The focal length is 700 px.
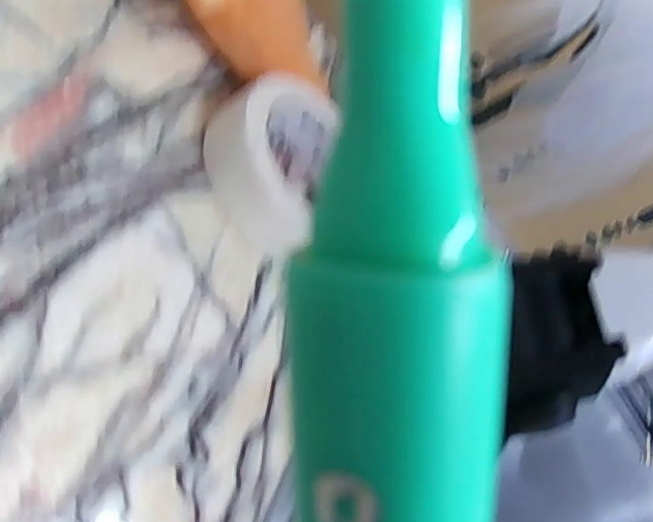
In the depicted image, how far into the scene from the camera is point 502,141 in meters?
0.642

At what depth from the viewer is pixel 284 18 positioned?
416 millimetres

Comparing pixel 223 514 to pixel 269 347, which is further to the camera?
pixel 269 347

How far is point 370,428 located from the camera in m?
0.042

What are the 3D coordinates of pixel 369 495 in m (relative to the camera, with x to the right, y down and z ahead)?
(0.003, 0.015, 0.043)

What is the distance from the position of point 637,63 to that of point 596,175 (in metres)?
0.123

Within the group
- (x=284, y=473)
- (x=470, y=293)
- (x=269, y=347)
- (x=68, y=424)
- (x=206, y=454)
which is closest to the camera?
(x=470, y=293)

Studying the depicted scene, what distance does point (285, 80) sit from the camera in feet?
1.359

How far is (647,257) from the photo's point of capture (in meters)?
0.323

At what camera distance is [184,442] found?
303mm

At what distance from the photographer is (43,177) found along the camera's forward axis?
0.986ft

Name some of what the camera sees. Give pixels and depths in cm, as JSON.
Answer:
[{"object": "green marker", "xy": [398, 368], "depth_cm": 4.1}]

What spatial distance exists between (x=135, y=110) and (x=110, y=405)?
6.52 inches

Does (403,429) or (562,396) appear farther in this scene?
(562,396)

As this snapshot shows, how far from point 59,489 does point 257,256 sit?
0.603 feet

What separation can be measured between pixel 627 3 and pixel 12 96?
1.608ft

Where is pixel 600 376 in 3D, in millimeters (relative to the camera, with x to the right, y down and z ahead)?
(132, 55, 312)

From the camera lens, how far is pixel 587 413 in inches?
26.23
